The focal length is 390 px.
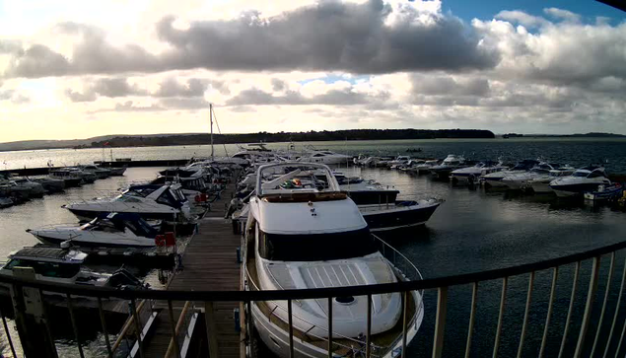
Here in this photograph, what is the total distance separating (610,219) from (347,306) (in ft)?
95.3

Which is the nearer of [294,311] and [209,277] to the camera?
[294,311]

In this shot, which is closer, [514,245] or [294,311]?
[294,311]

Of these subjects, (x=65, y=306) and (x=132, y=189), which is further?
(x=132, y=189)

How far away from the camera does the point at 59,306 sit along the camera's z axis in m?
13.9

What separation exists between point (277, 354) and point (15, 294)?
6.69m

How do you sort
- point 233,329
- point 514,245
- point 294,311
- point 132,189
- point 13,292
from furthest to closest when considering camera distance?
1. point 132,189
2. point 514,245
3. point 233,329
4. point 294,311
5. point 13,292

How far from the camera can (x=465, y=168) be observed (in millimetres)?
52812

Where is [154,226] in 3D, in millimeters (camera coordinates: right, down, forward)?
(-9834, 2932, 24453)

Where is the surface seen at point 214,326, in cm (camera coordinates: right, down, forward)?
(-65, 98, 262)

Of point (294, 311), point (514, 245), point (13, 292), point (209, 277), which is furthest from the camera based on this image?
point (514, 245)

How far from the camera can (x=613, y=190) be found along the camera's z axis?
33.8m

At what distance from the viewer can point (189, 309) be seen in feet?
35.0

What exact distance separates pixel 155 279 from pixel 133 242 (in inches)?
124

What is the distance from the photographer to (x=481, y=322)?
526 inches

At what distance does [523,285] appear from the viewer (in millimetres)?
15664

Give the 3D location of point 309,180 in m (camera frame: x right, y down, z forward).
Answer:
(-0.24, 0.12, 24.41)

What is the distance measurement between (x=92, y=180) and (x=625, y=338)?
207 feet

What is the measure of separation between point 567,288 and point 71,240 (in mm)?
23230

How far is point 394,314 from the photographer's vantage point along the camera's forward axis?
7.81 metres

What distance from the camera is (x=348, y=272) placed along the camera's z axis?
356 inches

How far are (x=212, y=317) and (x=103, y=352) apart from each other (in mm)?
12550

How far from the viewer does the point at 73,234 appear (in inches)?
824
